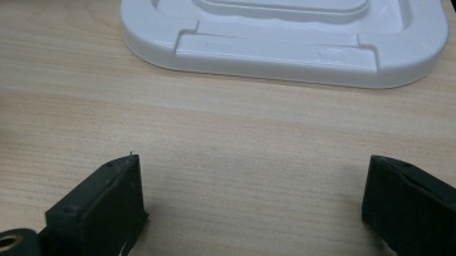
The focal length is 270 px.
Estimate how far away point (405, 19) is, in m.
0.140
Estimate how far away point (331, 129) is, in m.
0.118
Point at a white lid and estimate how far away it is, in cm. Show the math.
Position in the image: (361, 43)
Endpoints: (127, 43), (445, 43)
Size in the image = 445 − 127 = 318 px
Real size ≈ 15.1 cm
Distance = focal length × real size ÷ size in the image = 270 × 15.1 ÷ 318 = 12.8 cm
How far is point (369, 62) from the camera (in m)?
0.122
